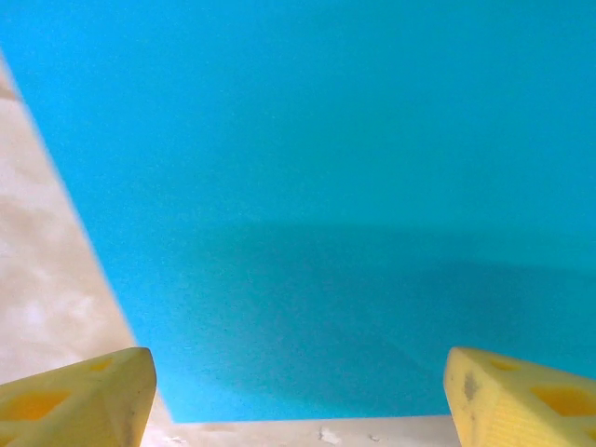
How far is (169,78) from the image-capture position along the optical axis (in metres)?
0.10

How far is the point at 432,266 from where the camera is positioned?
10.1 centimetres

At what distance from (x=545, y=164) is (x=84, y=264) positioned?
0.15 metres

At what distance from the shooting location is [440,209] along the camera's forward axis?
96 mm

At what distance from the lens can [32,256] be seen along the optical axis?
144 mm

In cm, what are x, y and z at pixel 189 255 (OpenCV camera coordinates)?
(-3.6, 0.9, 12.2)

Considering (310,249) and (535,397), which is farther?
(310,249)

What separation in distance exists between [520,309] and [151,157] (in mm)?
116

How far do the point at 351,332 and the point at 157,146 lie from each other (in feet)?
0.27

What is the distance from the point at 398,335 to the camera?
11.0cm

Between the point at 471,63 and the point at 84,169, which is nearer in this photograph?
the point at 471,63

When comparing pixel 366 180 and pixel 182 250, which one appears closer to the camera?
pixel 366 180

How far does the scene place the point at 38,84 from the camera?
0.12 m

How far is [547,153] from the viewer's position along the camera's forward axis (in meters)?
0.09

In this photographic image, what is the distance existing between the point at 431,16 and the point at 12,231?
0.16m

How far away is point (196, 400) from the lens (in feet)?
0.47

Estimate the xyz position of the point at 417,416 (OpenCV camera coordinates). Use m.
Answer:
(0.039, 0.061, 0.118)

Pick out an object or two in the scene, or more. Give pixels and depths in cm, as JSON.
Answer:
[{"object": "paper", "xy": [307, 186], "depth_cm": 10.4}]
